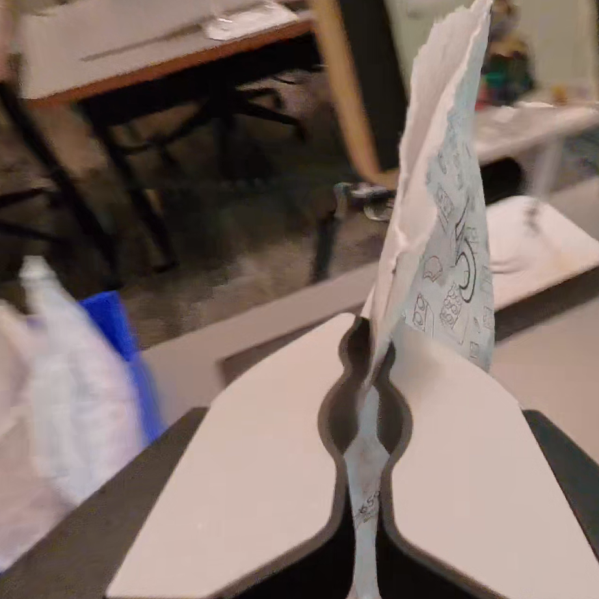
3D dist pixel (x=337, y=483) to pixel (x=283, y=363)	3 cm
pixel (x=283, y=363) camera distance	11 cm
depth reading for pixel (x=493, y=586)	6 cm
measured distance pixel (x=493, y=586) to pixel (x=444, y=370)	5 cm
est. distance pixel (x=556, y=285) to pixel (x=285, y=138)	210 cm
